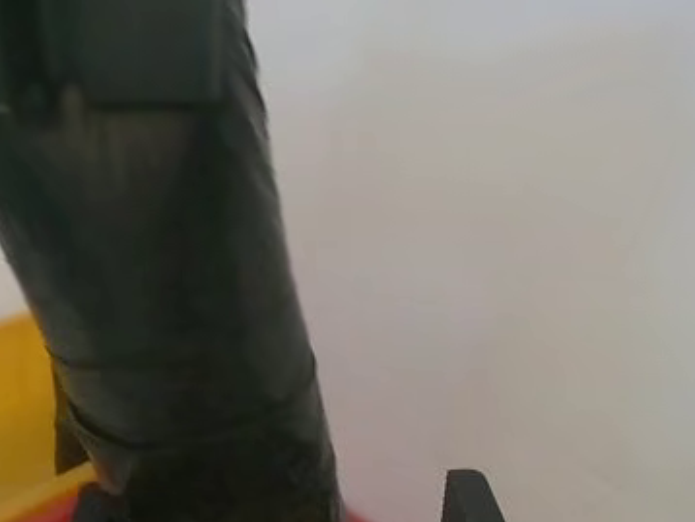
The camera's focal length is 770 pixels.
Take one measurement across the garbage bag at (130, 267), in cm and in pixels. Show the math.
True span ≈ 4.5 cm
Opposite edges: (30, 301), (280, 219)
Span in the image = √((280 - 30)² + (301 - 219)²) = 263 px
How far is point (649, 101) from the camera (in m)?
0.243
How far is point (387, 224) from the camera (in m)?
0.336
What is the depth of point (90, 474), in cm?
40.2
